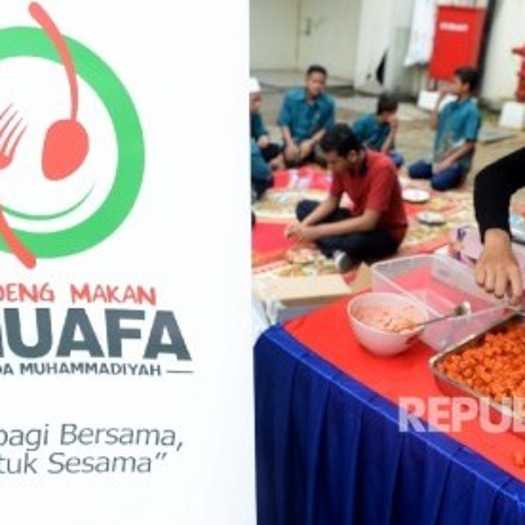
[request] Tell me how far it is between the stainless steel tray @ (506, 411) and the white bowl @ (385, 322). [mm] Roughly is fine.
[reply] 284 millimetres.
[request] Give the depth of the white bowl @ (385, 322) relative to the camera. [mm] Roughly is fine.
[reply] 1284 millimetres.
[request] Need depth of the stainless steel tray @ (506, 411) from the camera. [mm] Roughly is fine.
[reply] 1088 millimetres.
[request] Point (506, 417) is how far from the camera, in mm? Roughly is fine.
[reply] 1094 millimetres.
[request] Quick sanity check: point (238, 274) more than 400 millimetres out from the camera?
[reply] Yes.
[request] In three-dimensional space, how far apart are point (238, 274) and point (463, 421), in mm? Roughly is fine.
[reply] 424 millimetres.
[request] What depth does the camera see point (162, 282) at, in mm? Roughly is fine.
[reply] 966 millimetres.
